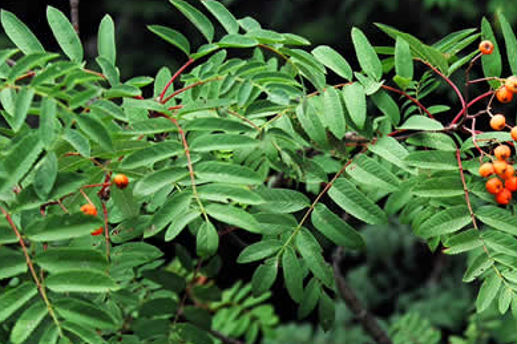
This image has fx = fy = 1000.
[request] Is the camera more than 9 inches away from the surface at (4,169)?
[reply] Yes.
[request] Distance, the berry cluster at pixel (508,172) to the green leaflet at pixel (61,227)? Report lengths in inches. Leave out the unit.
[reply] 10.3
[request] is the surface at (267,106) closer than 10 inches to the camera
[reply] No.
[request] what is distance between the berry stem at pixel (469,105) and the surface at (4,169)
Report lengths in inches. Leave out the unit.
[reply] 10.8
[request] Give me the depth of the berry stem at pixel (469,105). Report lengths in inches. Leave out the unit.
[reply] 24.0
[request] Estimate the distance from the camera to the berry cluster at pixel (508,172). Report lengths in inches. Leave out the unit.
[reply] 23.4
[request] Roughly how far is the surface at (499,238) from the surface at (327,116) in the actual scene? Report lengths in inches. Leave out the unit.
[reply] 5.0
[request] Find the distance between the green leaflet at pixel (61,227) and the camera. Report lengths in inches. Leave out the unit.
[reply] 22.1
